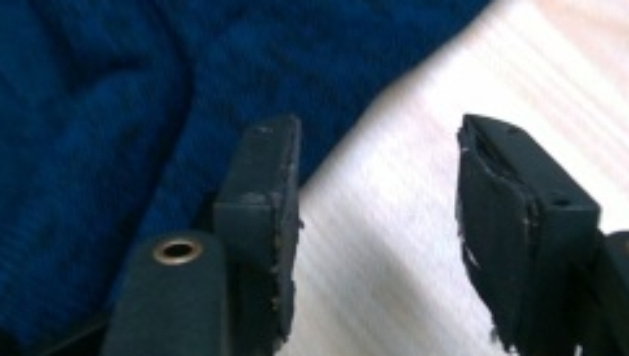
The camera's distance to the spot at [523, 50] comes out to 15.6 cm.
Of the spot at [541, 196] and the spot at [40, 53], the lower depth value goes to the spot at [541, 196].
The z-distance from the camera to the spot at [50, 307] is 9.8 cm.
